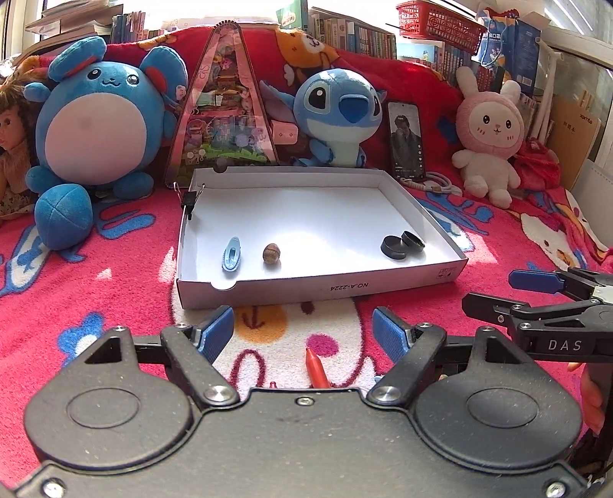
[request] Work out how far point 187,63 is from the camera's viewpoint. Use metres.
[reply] 0.353 m
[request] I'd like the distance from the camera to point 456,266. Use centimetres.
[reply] 28.4 cm
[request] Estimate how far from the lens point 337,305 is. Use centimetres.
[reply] 25.5 cm
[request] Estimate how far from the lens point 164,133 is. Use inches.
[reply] 14.0 in
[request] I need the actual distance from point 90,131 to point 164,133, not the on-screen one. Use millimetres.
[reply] 116 mm
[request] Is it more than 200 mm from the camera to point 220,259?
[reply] yes
